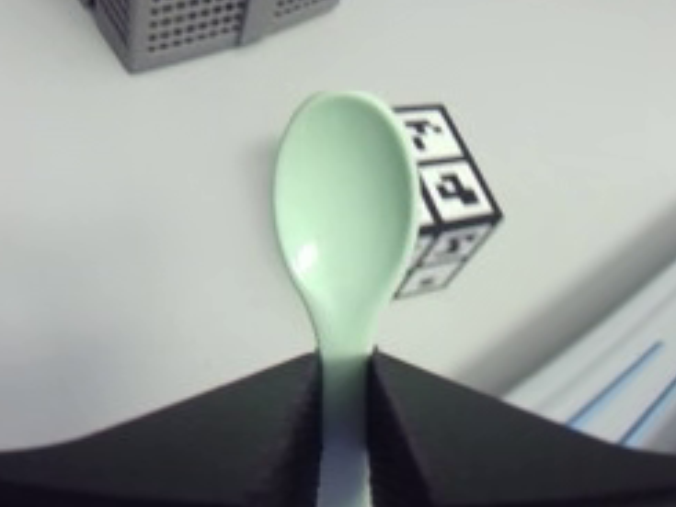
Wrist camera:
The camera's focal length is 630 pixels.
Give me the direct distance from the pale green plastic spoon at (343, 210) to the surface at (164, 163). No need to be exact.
Just about 8 inches.

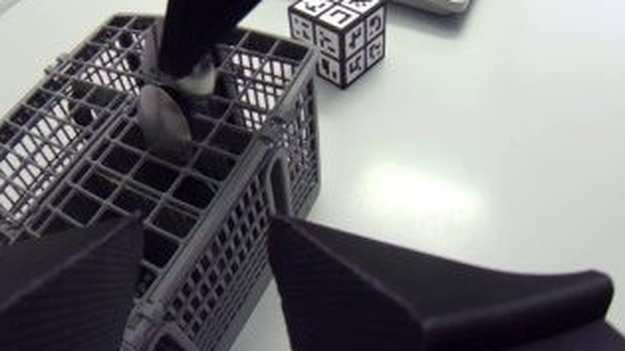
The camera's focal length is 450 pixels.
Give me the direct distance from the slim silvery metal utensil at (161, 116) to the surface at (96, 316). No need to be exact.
Just about 4 inches.

